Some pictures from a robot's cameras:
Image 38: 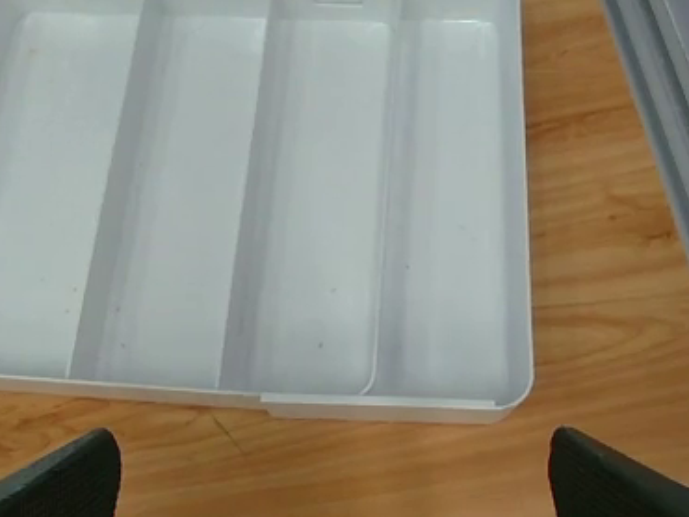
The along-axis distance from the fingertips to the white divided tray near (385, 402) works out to 0.128 m.
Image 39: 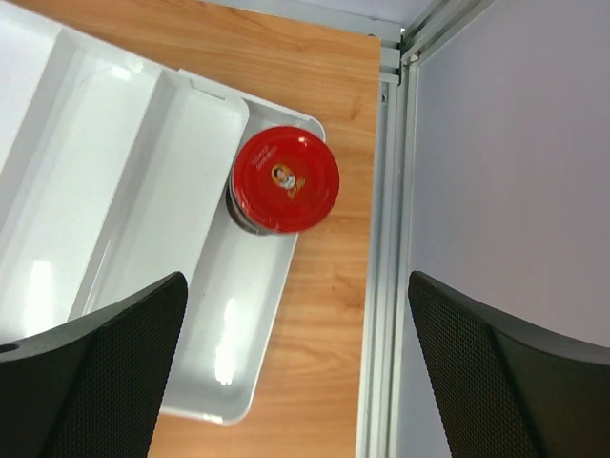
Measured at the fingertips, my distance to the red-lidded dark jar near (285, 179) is 0.088 m.
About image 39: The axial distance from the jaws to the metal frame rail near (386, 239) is 0.177 m.
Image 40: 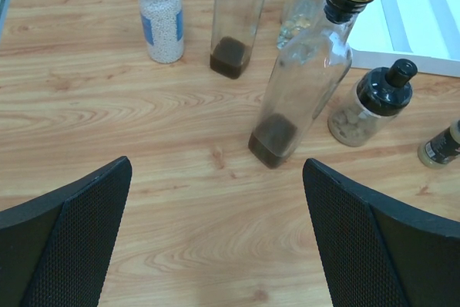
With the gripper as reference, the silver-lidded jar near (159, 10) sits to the left.
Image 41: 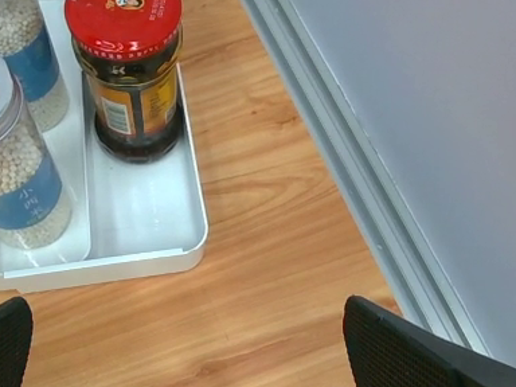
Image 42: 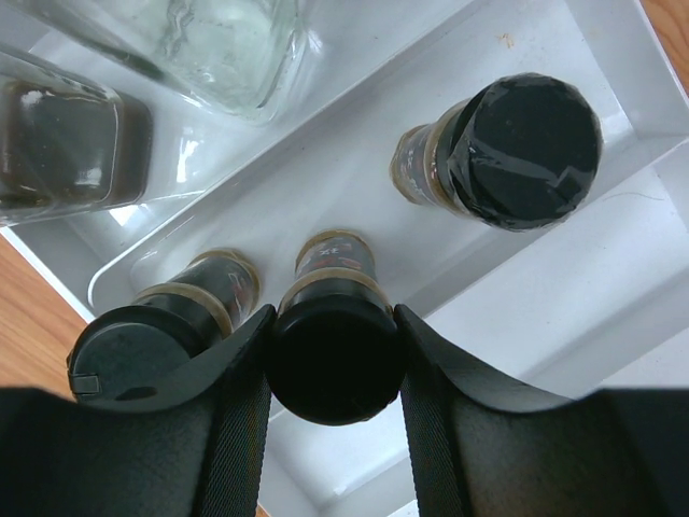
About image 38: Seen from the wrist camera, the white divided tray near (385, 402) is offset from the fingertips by 0.024 m right.
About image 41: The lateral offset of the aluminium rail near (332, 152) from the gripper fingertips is 0.124 m right.
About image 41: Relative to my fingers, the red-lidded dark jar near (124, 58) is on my left.
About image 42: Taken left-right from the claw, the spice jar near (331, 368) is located 0.001 m left.
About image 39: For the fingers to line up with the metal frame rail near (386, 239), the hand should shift 0.096 m right.
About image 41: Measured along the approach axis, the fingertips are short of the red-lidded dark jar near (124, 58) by 0.180 m.
